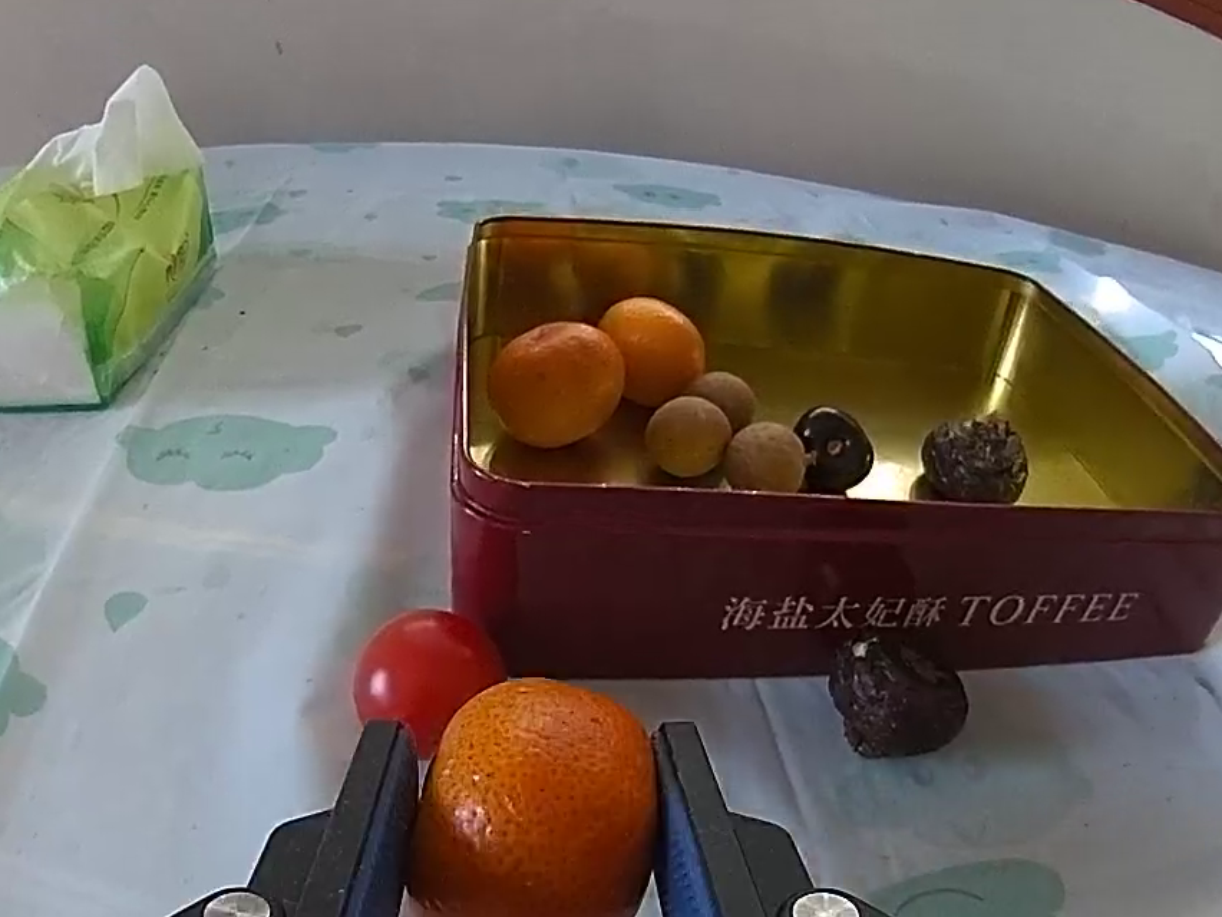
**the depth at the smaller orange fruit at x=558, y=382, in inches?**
10.1 inches.

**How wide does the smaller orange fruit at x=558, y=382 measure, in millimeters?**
41 millimeters.

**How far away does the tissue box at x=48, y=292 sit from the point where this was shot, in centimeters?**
25.9 centimeters.

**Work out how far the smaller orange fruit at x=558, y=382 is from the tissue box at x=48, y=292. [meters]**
0.174 meters.

